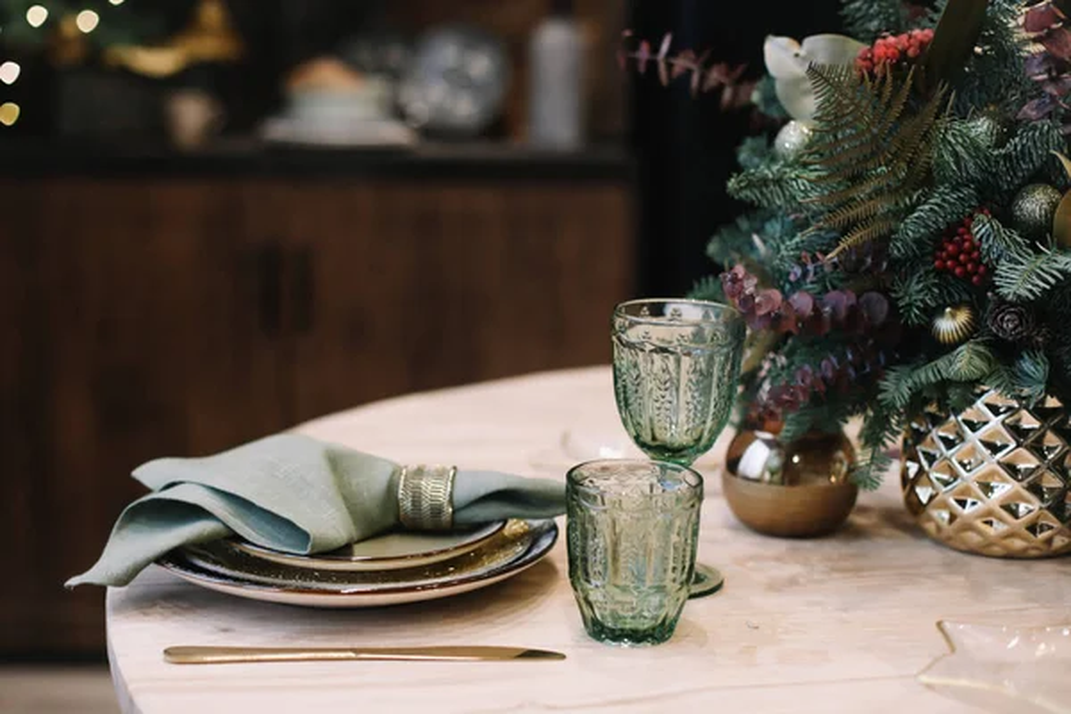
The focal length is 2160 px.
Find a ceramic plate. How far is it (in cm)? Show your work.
Position in the image: (382, 589)
Endpoints: (161, 564), (554, 543)
Span in pixels = sqrt((554 - 161)^2 + (564 - 543)^2) = 394 px
Actual span ≈ 23.4 cm
Depth = focal length * actual span / span in pixels = 2160 * 23.4 / 394 = 128.3 cm
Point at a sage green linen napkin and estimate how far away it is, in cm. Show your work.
Position in the image: (291, 502)
Endpoints: (120, 516), (563, 484)
Span in pixels = sqrt((563 - 120)^2 + (516 - 484)^2) = 444 px
Actual span ≈ 27.9 cm
Depth = focal length * actual span / span in pixels = 2160 * 27.9 / 444 = 135.7 cm
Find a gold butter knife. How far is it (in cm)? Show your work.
Position in the image: (357, 654)
Endpoints: (165, 654), (564, 657)
Span in pixels = sqrt((564 - 165)^2 + (657 - 654)^2) = 399 px
Actual span ≈ 22.9 cm
Depth = focal length * actual span / span in pixels = 2160 * 22.9 / 399 = 124.0 cm
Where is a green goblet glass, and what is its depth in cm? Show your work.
Position in the image: (677, 382)
Endpoints: (670, 300), (695, 597)
Span in pixels = sqrt((695 - 670)^2 + (597 - 300)^2) = 298 px
Actual span ≈ 18.3 cm
Depth = focal length * actual span / span in pixels = 2160 * 18.3 / 298 = 132.6 cm
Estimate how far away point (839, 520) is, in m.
1.457
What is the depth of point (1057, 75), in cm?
133.3
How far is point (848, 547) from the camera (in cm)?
144.0
